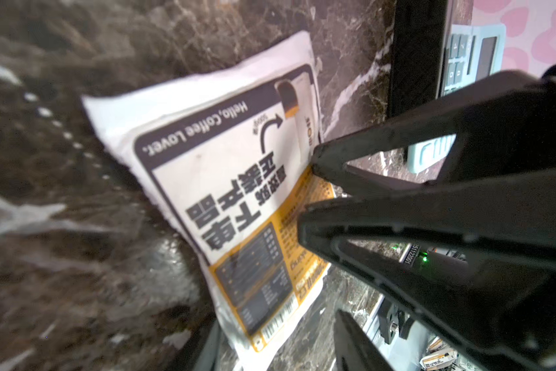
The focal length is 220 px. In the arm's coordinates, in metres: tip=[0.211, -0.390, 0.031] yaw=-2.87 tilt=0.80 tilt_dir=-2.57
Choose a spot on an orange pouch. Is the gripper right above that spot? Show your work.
Orange pouch: at (228, 192)
Where the gripper would land: (257, 307)
Offset right in the picture ≈ -0.012 m
Offset up in the picture ≈ 0.053 m
Picture right, in the arm's axes = (cos(yaw), sin(yaw)) = (cos(-2.87), sin(-2.87)) = (-0.963, -0.268)
Picture up, in the arm's axes = (-sin(yaw), cos(yaw)) = (0.268, -0.963)
Move = offset right × picture right + offset up × picture up = -0.012 × (-0.963, -0.268) + 0.053 × (0.268, -0.963) = (0.026, -0.048) m
Target = tip + move = (0.211, -0.390) + (0.026, -0.048) = (0.237, -0.438) m
Length of the move = √(0.026² + (-0.048)²) = 0.055 m
Lined up (within 0.02 m)? 0.055 ≥ 0.02, so no
